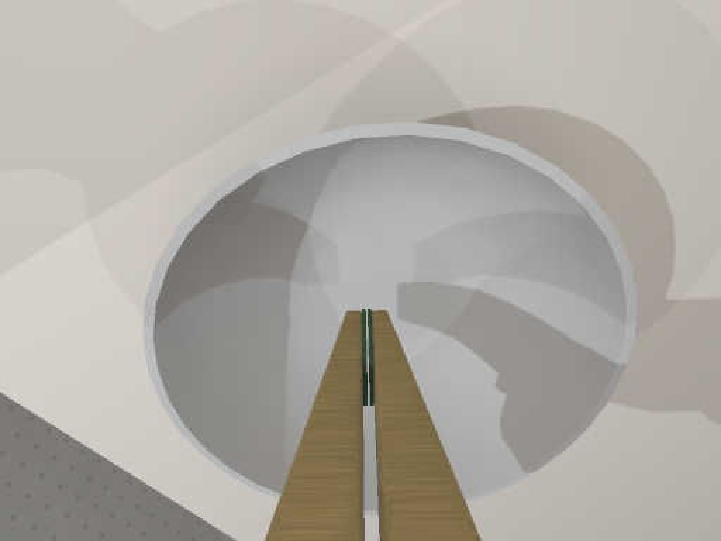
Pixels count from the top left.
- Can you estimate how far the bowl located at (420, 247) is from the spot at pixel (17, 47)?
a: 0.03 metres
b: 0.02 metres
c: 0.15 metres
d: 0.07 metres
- c
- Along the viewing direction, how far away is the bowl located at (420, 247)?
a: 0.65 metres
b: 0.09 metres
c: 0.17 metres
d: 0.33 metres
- c
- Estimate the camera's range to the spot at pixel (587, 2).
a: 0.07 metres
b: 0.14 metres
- b
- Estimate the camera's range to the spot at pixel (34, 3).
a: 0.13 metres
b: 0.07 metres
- a
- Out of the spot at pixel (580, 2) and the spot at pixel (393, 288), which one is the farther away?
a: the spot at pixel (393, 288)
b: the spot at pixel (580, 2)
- a
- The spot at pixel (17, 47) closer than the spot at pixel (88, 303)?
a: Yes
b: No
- a
